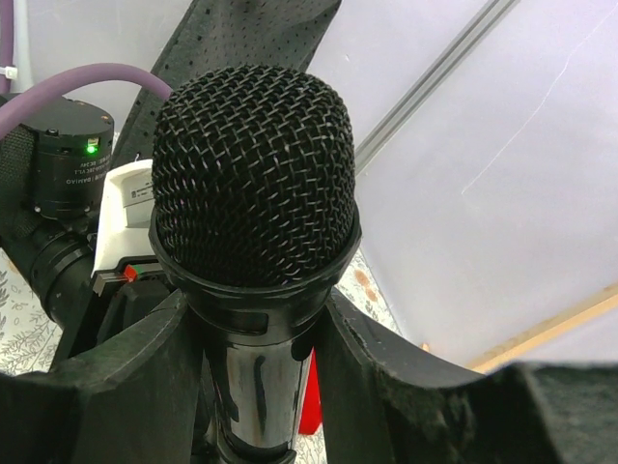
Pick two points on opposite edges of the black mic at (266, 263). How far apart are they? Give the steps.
Real span ≈ 4.0 cm
Opposite edges: (161, 263), (348, 263)
Span in pixels = 348 − 161 = 187 px
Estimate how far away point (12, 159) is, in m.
0.216
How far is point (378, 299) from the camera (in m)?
0.815
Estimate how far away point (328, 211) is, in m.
0.083
